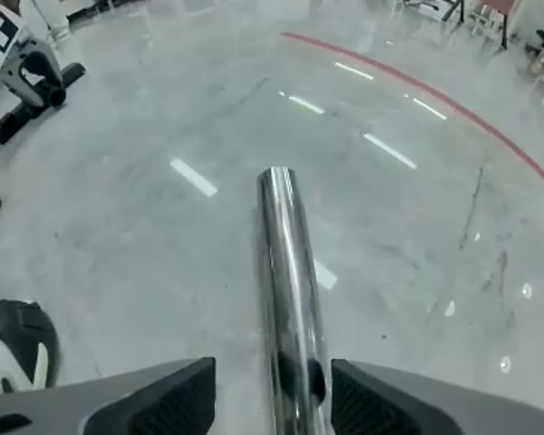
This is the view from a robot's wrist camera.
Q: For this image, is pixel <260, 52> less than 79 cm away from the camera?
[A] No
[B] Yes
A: [B]
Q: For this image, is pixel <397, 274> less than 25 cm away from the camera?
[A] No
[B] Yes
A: [B]
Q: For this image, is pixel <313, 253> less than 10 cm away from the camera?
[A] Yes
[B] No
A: [B]
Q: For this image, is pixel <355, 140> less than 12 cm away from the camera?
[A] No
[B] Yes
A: [A]
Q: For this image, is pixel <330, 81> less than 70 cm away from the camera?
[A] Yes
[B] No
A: [A]
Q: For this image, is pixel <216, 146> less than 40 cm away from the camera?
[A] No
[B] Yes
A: [B]
